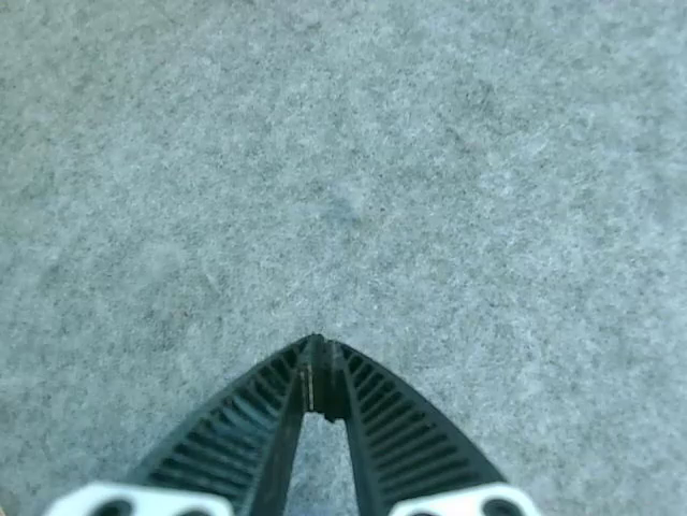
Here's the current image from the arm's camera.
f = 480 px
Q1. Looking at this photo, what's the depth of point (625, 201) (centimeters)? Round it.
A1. 17 cm

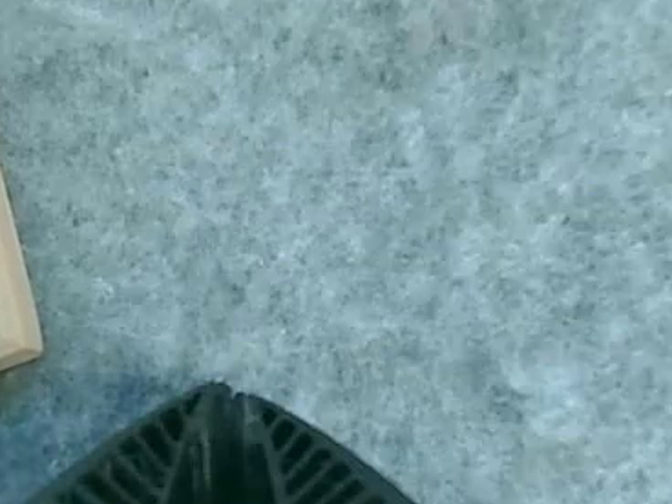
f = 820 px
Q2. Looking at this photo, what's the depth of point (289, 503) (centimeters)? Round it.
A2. 10 cm

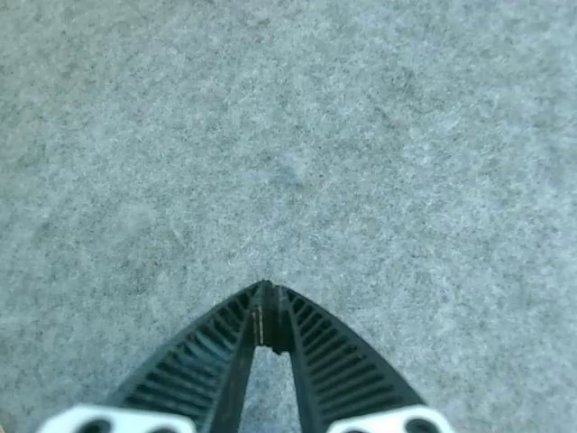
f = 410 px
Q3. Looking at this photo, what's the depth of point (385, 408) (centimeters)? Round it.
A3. 8 cm

